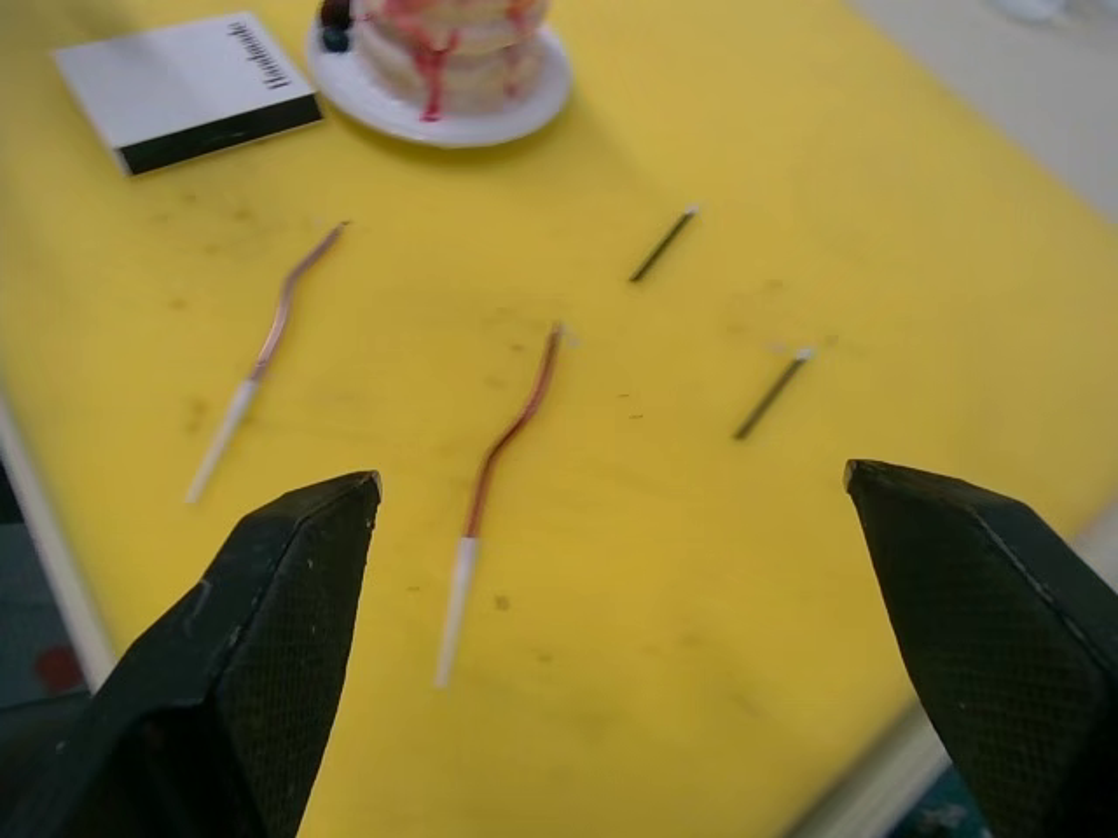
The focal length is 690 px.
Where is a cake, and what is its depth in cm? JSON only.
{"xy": [451, 56], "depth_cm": 27.3}
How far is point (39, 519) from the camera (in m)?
0.209
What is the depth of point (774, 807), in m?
0.212
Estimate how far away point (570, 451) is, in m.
0.253
